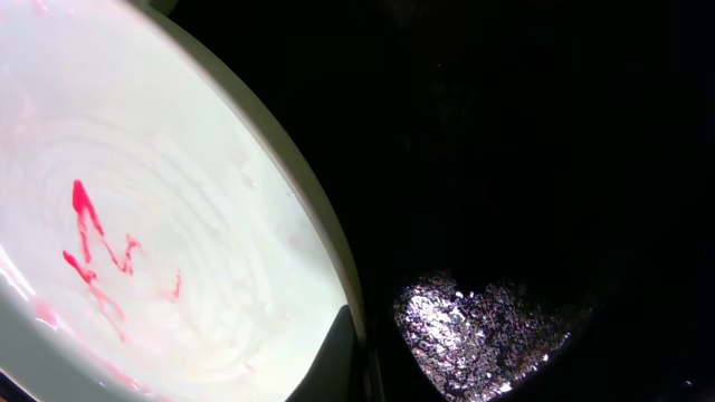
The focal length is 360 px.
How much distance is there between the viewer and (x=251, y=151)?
93 mm

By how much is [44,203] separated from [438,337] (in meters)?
0.152

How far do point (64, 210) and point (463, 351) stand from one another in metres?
0.150

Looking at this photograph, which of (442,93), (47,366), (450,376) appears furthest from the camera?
(47,366)

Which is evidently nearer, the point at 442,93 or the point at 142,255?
the point at 442,93

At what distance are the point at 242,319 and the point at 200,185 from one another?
4.7 cm

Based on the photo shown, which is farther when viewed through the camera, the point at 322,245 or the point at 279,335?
the point at 279,335

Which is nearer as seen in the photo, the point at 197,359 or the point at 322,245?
the point at 322,245

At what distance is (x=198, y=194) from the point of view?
0.109 metres

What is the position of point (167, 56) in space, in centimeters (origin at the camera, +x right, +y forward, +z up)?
(-4.7, 9.0, 3.6)

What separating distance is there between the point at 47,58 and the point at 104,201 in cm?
4.7

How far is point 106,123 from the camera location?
0.111m

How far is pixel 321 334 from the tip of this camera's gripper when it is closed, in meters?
0.019

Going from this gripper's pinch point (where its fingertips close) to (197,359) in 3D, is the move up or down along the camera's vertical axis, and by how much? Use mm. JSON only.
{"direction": "down", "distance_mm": 25}

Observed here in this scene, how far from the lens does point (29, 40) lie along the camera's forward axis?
10.6 cm

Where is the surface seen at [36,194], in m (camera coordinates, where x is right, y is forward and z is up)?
(-0.120, 0.136, 0.002)

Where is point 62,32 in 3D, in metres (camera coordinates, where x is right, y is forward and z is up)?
(-0.082, 0.101, 0.047)

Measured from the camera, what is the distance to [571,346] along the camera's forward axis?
0.100m

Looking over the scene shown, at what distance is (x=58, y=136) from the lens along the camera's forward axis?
0.122 metres

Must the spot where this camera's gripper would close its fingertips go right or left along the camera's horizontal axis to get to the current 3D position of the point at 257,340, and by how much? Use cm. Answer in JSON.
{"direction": "left", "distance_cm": 3.2}

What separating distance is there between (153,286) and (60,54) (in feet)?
0.263

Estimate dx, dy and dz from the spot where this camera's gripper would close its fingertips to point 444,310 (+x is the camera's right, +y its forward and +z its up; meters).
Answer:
(0.027, 0.014, 0.001)

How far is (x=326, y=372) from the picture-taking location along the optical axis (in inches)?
2.42

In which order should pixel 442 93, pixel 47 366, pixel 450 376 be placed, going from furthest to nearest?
1. pixel 47 366
2. pixel 450 376
3. pixel 442 93

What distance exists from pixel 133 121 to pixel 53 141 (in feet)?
0.142

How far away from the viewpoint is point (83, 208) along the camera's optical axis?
130 mm

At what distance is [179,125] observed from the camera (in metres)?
0.099
